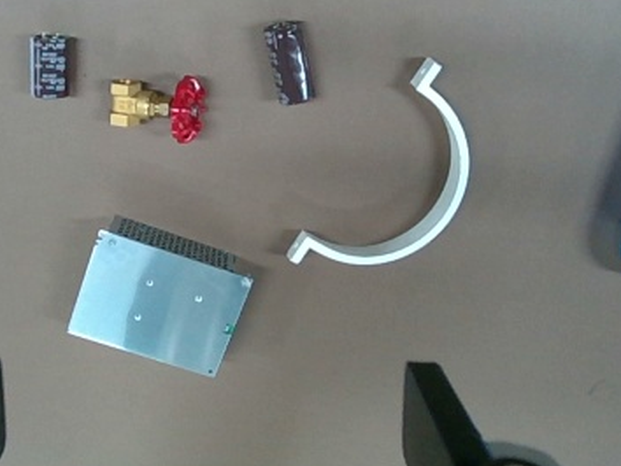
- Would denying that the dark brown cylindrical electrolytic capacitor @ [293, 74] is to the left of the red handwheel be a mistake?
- no
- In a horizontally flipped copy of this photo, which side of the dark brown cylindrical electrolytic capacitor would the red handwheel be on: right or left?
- right
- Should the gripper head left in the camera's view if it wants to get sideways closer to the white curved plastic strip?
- no
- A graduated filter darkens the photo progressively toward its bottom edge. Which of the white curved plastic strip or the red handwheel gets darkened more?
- the white curved plastic strip
